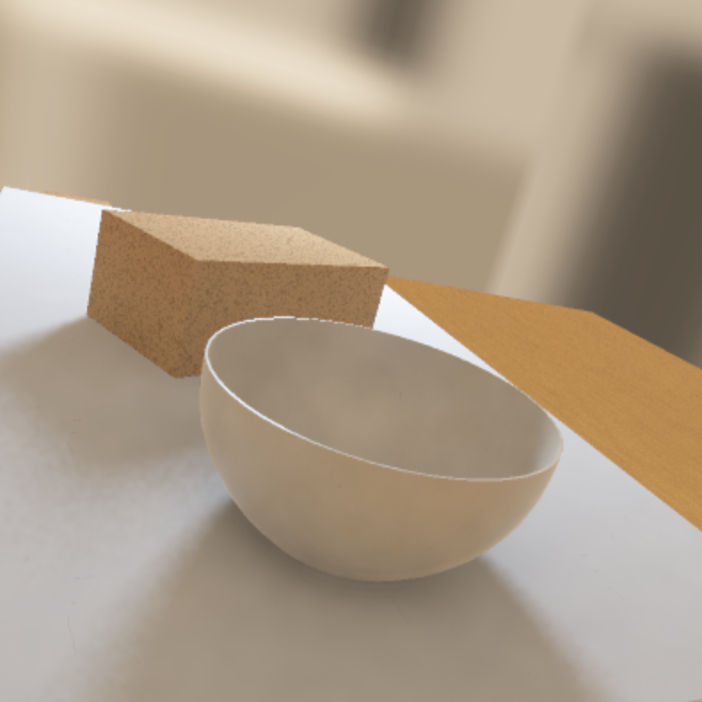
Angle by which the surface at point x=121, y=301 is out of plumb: 0 degrees
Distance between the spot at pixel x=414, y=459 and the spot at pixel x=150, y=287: 26.2 cm
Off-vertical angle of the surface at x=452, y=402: 14 degrees
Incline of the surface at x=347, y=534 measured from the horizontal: 70 degrees
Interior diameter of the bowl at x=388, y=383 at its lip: 20.9 cm
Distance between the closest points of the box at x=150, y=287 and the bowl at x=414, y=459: 10.2 cm
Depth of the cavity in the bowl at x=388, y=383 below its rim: 8.9 cm
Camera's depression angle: 18 degrees
